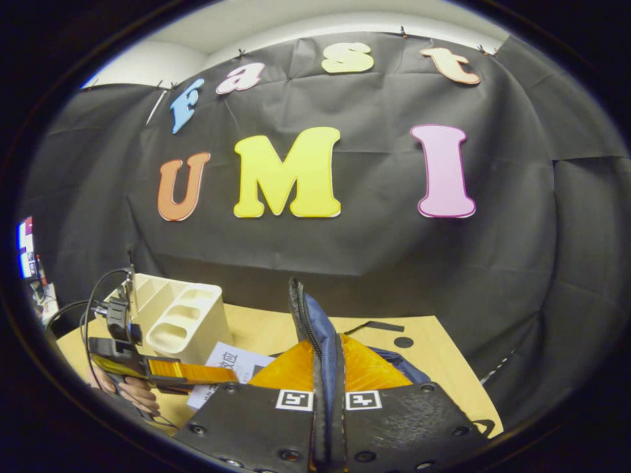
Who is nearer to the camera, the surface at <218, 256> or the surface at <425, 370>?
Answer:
the surface at <425, 370>
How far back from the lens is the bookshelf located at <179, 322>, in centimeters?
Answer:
around 33.8 cm
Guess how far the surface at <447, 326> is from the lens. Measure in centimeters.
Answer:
around 53.6 cm
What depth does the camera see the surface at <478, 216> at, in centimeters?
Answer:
around 46.0 cm
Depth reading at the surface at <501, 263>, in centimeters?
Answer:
around 44.6 cm
